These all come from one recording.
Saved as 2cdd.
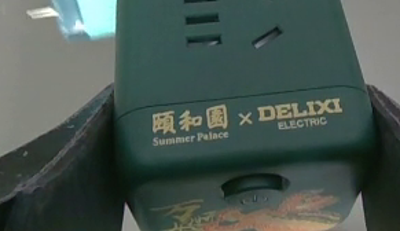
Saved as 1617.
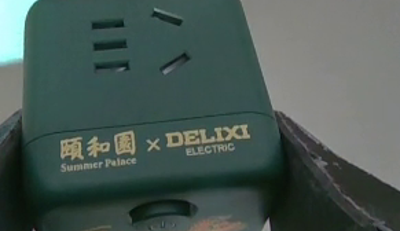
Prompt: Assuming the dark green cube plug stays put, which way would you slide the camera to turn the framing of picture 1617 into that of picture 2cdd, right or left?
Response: left

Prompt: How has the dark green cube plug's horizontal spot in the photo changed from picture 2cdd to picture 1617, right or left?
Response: left

